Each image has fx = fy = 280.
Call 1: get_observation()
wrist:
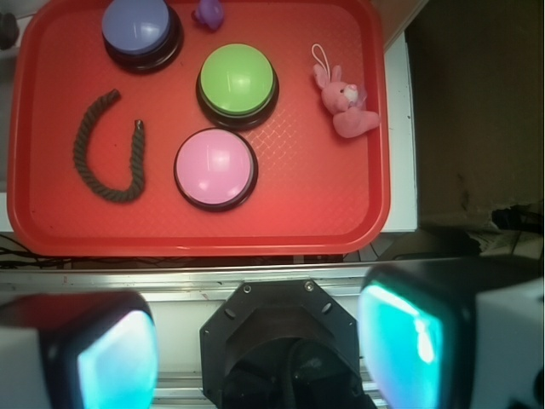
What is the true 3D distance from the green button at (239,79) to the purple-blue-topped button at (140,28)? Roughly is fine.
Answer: Approx. 11 centimeters.
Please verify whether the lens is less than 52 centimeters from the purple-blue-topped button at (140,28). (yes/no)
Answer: Yes.
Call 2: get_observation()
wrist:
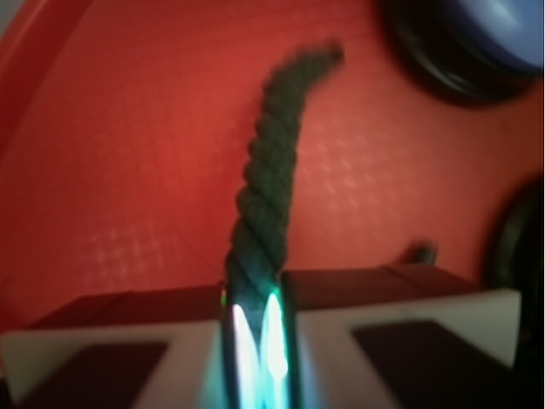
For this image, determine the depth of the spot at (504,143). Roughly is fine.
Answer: Approx. 11 centimeters.
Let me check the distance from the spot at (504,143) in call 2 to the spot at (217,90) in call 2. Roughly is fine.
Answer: Approx. 12 centimeters.
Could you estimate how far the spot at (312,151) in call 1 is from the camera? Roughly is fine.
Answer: Approx. 30 centimeters.
